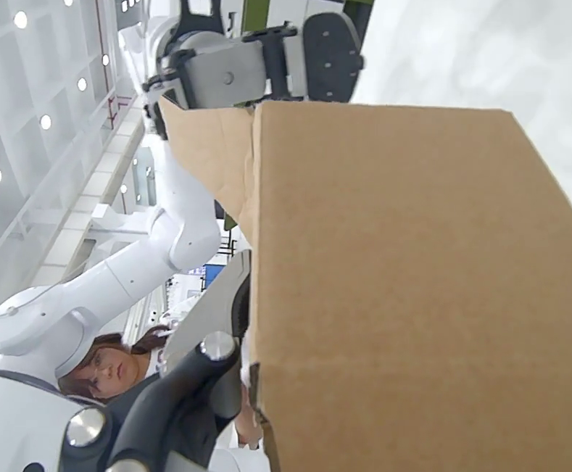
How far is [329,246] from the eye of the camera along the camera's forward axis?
0.073 metres

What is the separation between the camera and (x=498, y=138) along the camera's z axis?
102 millimetres

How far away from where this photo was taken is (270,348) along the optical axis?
6.0 cm

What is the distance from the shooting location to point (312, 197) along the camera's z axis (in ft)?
0.267

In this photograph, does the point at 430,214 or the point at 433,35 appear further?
the point at 433,35

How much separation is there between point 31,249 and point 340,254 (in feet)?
21.207

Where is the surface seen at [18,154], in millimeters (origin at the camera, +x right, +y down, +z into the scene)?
(-4092, -1261, 4940)

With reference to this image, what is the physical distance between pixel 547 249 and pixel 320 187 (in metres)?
0.054

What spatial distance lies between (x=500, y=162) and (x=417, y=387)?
0.070 meters

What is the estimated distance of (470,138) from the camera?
101 mm

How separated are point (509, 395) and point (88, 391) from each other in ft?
3.532

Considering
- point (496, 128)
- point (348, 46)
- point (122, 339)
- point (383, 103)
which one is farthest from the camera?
point (122, 339)

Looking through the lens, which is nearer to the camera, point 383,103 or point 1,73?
point 383,103

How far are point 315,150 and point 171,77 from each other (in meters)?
0.165

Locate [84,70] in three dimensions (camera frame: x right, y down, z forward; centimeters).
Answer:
(-383.0, -313.6, 625.1)

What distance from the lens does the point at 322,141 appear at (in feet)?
0.308

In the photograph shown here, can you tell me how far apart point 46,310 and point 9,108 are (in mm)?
5937

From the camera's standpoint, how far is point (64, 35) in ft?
18.318

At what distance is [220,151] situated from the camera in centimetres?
12.2

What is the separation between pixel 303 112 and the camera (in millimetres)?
101

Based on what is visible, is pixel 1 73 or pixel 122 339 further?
pixel 1 73

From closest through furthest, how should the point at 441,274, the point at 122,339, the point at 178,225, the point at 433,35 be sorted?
the point at 441,274 → the point at 433,35 → the point at 178,225 → the point at 122,339

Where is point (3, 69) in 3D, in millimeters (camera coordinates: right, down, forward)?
(-3976, -2346, 4487)
